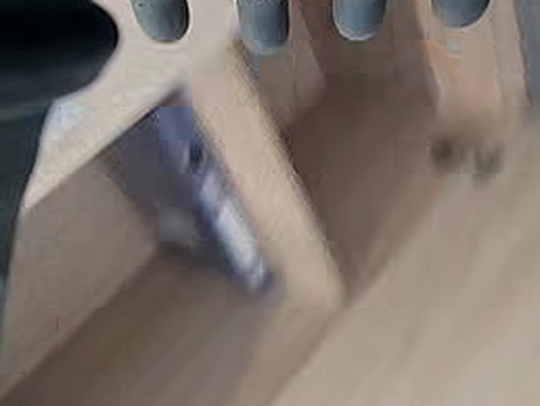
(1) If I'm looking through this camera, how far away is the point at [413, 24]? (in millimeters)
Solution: I'd say 946 mm.
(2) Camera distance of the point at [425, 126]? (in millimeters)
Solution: The depth is 978 mm.
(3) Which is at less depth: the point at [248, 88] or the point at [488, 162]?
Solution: The nearer one is the point at [248, 88].
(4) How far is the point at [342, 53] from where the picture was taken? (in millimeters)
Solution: Close to 1074 mm.
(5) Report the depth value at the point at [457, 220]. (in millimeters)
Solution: About 877 mm.
